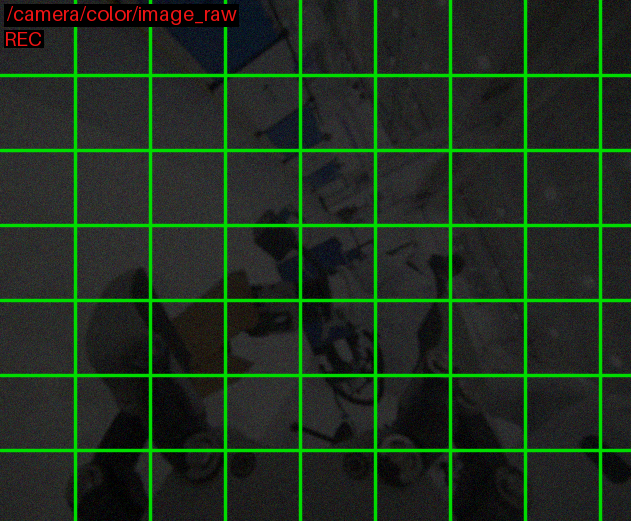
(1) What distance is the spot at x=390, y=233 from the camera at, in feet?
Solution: 24.7 ft
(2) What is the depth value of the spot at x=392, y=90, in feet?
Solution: 22.3 ft
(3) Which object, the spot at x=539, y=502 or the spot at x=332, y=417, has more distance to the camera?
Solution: the spot at x=332, y=417
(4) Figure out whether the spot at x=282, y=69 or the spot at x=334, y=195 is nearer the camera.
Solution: the spot at x=282, y=69
